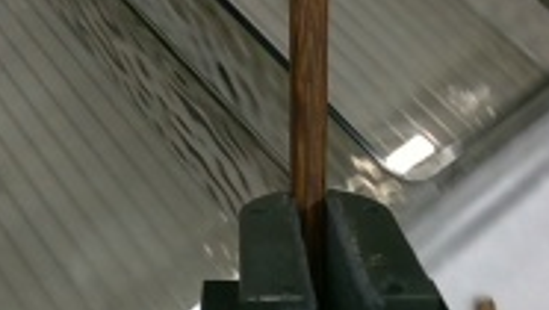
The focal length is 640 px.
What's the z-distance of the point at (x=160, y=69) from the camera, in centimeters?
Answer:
about 24.5 cm
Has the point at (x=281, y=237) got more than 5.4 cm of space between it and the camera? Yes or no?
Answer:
yes
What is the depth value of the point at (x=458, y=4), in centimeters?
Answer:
about 34.8 cm
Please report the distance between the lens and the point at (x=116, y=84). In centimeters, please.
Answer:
about 30.0 cm
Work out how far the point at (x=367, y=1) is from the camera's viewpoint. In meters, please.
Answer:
about 0.344 m
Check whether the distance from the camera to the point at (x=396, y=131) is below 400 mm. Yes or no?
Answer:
yes
